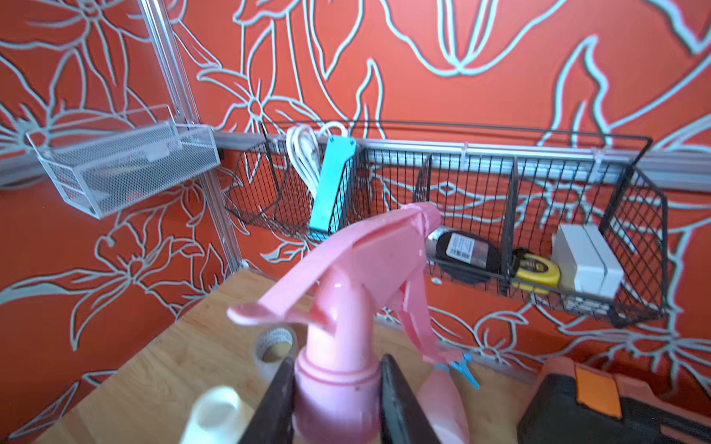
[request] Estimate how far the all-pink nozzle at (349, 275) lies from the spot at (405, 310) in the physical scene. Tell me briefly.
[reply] About 1.9 inches, straight-line.
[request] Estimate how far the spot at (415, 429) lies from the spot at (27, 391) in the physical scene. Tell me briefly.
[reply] About 31.8 inches, straight-line.
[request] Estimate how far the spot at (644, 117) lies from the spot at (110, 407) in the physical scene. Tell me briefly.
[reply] About 37.0 inches, straight-line.
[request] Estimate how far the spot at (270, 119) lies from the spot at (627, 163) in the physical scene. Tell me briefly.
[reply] About 21.7 inches, straight-line.
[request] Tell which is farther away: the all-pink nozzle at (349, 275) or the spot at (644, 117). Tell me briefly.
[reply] The spot at (644, 117) is the more distant one.
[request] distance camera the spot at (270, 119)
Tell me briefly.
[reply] Depth: 21.5 inches.
